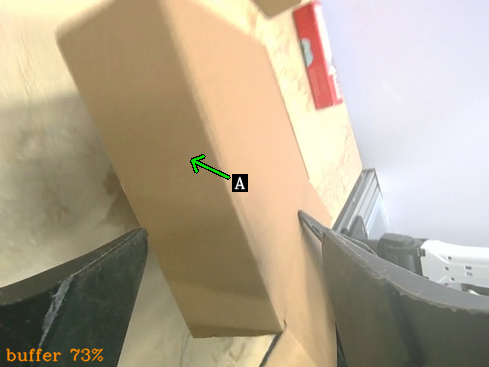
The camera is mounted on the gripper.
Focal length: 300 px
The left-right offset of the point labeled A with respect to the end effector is 2 centimetres left.
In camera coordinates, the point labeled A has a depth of 15 centimetres.
